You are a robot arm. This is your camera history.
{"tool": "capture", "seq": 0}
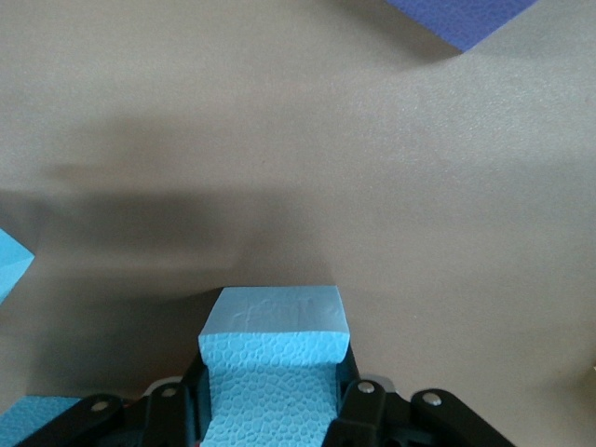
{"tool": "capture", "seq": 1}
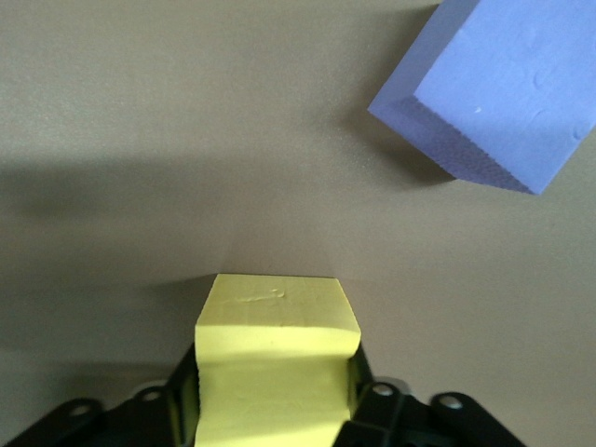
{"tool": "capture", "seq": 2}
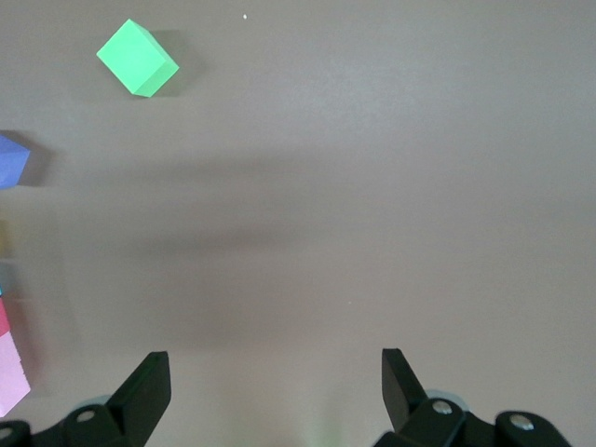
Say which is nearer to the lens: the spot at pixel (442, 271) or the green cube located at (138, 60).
the green cube located at (138, 60)
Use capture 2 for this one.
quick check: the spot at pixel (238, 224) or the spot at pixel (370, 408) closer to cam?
the spot at pixel (238, 224)
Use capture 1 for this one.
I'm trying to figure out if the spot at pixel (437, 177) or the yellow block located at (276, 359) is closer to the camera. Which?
the yellow block located at (276, 359)
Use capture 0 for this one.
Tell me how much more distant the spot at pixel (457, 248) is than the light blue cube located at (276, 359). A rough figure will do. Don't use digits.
fifty-two millimetres
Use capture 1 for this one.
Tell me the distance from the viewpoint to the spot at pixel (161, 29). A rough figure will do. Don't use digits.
one hundred sixty-one millimetres
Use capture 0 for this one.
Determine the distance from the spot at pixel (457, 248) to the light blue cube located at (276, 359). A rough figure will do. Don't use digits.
one hundred nine millimetres
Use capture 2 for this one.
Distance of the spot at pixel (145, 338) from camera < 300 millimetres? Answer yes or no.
no
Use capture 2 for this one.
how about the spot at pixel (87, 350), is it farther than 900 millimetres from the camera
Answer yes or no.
no
